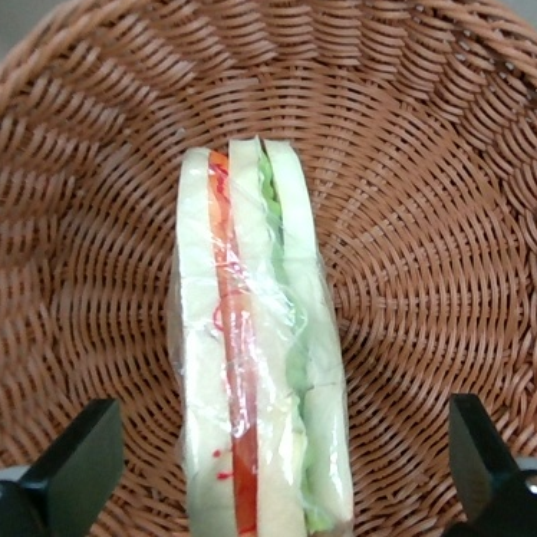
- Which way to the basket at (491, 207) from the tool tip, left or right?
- right
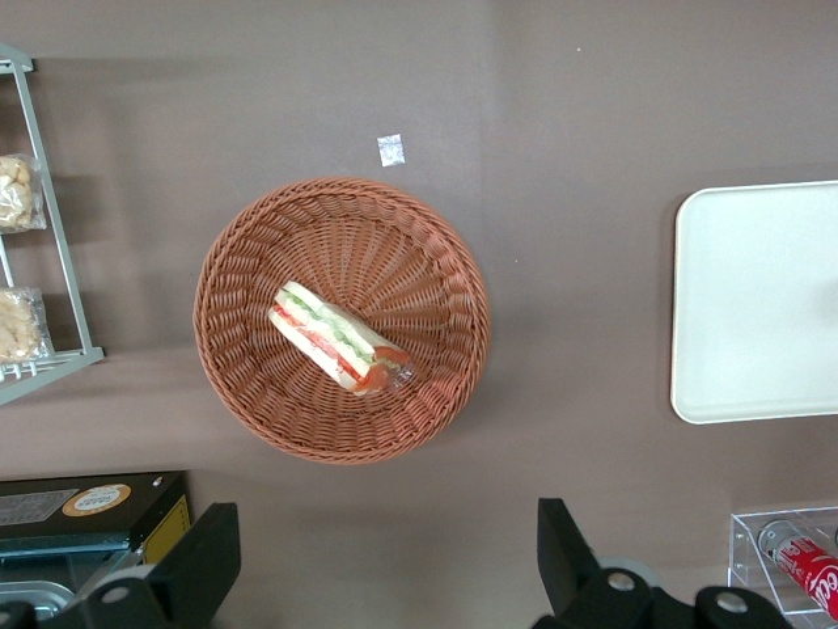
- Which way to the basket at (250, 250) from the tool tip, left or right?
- left
